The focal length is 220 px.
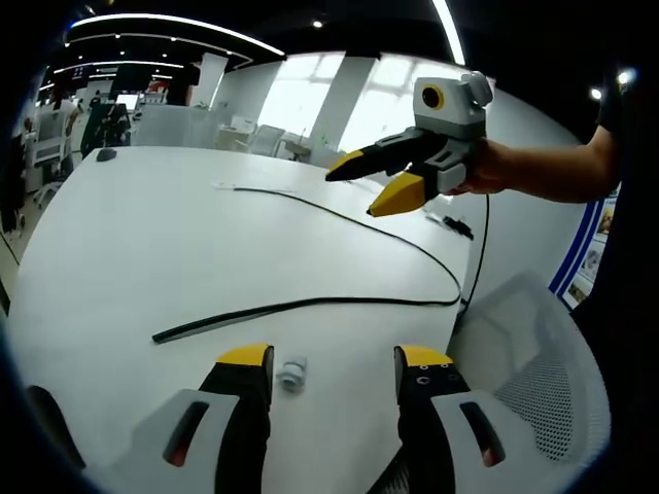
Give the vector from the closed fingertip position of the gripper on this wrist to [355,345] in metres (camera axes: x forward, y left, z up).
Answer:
(0.113, -0.021, -0.048)

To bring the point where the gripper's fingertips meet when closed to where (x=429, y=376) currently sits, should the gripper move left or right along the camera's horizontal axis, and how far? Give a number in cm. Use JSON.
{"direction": "right", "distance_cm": 3.7}

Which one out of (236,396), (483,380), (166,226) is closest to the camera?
(236,396)

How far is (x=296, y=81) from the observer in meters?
3.211

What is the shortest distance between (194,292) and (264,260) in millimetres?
121

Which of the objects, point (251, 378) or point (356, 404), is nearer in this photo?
point (251, 378)

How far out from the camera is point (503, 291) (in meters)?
0.330

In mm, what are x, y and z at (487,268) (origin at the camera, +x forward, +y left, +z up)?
(1947, -1673, -193)

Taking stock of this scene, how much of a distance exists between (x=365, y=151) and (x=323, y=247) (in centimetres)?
23.7

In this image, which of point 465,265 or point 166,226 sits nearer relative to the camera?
point 166,226

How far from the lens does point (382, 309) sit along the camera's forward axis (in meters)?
0.307

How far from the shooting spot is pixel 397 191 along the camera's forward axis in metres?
0.155

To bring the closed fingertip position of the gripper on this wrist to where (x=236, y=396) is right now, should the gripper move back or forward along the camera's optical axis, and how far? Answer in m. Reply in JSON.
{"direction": "back", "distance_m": 0.054}

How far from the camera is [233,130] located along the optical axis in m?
2.918

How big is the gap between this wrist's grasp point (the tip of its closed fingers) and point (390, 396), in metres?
0.120

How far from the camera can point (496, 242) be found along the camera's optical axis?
183.9 cm

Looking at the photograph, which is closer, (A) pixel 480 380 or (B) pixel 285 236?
(A) pixel 480 380

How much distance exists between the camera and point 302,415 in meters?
0.136

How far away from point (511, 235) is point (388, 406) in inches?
93.95

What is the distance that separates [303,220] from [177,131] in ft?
3.029

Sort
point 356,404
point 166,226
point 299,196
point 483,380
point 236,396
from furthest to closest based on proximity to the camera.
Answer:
point 299,196 → point 166,226 → point 483,380 → point 356,404 → point 236,396

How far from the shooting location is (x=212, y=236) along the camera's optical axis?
301 mm

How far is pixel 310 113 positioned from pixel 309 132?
0.362 meters

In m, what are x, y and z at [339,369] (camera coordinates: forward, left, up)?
(0.191, -0.005, -0.117)

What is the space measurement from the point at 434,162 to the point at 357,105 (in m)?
3.187

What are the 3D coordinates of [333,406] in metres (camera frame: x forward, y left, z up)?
(0.153, 0.001, -0.133)

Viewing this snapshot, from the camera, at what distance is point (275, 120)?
3.614 m
